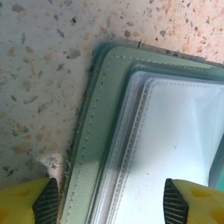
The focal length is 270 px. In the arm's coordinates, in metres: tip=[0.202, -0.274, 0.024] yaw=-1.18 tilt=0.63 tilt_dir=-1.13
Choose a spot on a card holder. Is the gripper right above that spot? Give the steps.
Card holder: at (107, 101)
Going straight down, the gripper lands at: (104, 186)
Error right in the picture: about 0.006 m
Error up in the picture: about 0.030 m
Picture right, in the arm's axes = (cos(yaw), sin(yaw)) = (cos(-1.18), sin(-1.18)) = (0.381, -0.925)
Picture up, in the arm's axes = (-sin(yaw), cos(yaw)) = (0.925, 0.381)
Move = error right * picture right + error up * picture up = 0.006 * (0.381, -0.925) + 0.030 * (0.925, 0.381) = (0.030, 0.006) m
New position = tip + move = (0.202, -0.274) + (0.030, 0.006) = (0.232, -0.268) m
Distance to move = sqrt(0.030^2 + 0.006^2) = 0.031 m
Lined up (within 0.02 m)? 0.031 >= 0.02, so no
